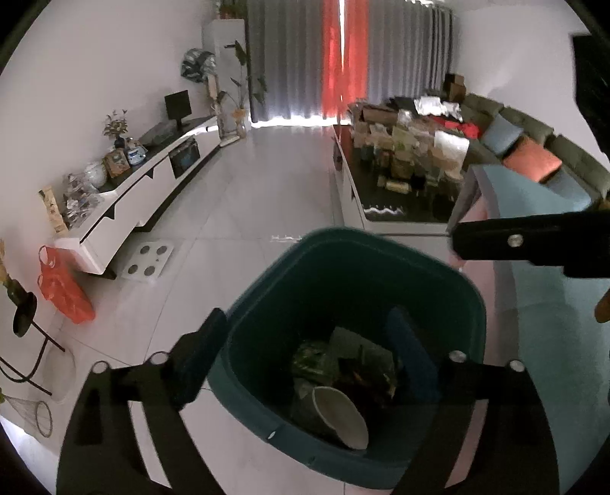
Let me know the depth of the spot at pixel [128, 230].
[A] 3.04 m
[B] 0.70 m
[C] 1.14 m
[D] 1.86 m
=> [C] 1.14 m
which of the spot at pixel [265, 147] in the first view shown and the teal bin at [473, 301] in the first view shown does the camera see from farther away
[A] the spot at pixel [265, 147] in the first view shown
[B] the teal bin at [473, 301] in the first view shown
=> [A] the spot at pixel [265, 147] in the first view shown
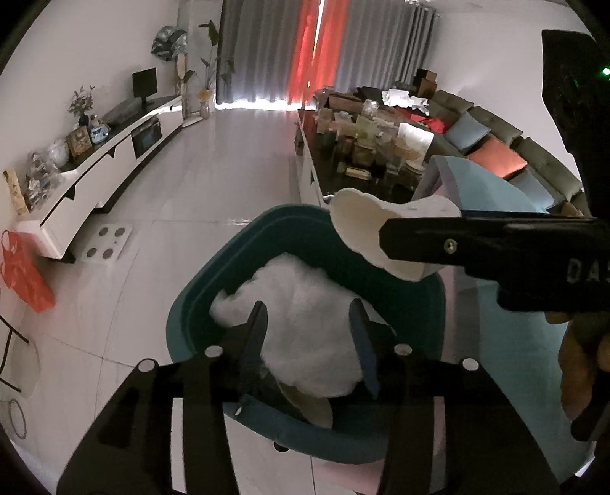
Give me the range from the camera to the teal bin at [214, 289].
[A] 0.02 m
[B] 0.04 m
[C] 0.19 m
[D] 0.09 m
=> [C] 0.19 m
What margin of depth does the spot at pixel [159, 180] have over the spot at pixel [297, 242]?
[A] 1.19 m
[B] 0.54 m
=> [A] 1.19 m
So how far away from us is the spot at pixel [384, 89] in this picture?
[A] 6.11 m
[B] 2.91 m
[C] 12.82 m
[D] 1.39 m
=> [B] 2.91 m
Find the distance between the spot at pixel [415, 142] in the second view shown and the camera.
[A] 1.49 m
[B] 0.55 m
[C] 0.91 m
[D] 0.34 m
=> [C] 0.91 m
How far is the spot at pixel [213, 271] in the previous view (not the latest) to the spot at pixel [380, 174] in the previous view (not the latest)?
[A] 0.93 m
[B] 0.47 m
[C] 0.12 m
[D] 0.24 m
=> [A] 0.93 m
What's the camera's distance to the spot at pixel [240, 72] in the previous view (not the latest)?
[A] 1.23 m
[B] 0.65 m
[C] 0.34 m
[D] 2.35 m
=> [D] 2.35 m
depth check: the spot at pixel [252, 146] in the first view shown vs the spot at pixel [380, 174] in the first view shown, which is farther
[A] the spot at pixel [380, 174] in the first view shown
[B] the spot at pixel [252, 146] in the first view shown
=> [B] the spot at pixel [252, 146] in the first view shown
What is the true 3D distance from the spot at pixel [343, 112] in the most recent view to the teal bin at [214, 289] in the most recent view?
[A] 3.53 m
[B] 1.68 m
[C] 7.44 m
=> [B] 1.68 m
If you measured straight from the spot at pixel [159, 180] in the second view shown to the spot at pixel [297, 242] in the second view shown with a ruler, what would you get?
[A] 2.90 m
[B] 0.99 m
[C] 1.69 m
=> [C] 1.69 m
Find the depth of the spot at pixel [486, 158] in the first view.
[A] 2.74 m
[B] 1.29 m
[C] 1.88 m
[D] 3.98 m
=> [B] 1.29 m
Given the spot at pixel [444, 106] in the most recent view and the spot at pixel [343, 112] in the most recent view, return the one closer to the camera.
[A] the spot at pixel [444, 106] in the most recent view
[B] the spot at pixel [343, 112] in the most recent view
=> [B] the spot at pixel [343, 112] in the most recent view
